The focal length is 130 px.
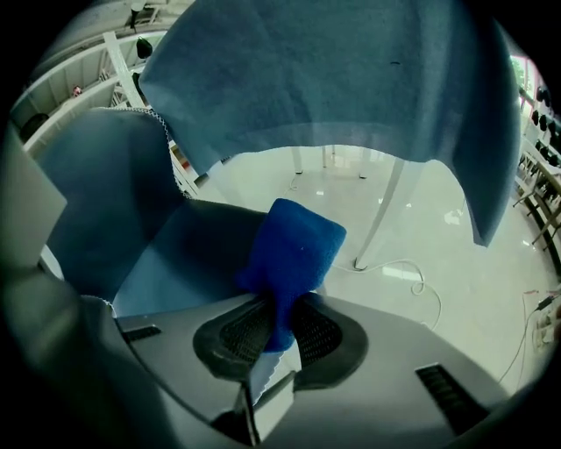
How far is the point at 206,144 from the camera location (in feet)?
0.85

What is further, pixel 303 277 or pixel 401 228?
pixel 401 228

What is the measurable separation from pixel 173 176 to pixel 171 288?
0.29 m

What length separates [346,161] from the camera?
1015 millimetres

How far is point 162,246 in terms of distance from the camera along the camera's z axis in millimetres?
216

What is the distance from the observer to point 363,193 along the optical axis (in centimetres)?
75.2

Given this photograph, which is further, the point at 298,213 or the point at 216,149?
the point at 216,149

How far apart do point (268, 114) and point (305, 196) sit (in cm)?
69.5

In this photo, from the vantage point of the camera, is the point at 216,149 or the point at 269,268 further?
the point at 216,149

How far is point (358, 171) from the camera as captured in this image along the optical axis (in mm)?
901

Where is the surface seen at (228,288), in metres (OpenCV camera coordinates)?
(-0.065, 0.074, 0.140)

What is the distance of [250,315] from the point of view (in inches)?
2.73

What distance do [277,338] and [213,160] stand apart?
0.38m

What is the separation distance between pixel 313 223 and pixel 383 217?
24.6 centimetres

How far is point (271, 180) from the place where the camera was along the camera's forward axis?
1074mm

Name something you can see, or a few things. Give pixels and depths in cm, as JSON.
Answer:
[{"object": "cloth", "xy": [294, 250], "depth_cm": 10.8}]

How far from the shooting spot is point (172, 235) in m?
0.23

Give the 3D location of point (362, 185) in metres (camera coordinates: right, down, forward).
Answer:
(0.536, -0.276, 0.801)
